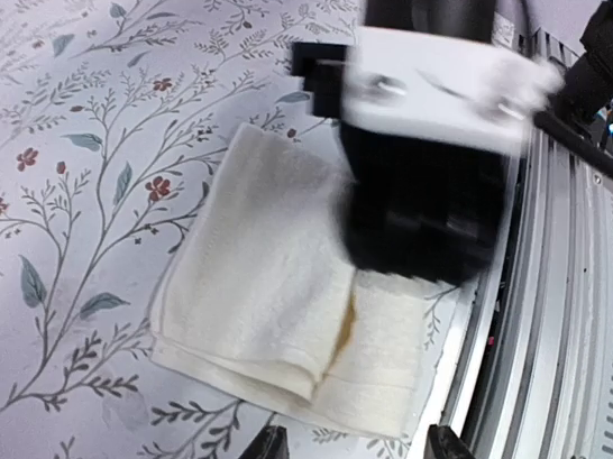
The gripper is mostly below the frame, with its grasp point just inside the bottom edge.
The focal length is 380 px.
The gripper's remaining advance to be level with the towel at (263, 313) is 9 cm.
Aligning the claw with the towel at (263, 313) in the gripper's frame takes 5 cm to the left and 2 cm down.
